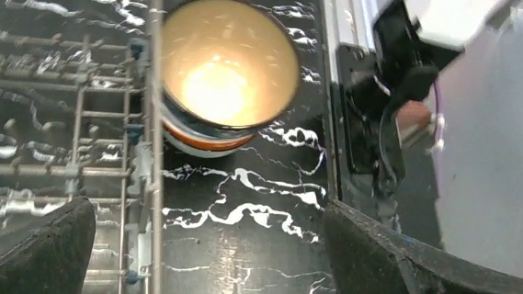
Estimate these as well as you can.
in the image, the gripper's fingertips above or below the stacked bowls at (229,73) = below
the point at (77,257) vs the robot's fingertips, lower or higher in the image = lower
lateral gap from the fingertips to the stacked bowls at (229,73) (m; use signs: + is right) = 0.015
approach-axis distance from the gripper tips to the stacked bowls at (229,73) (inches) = 7.8
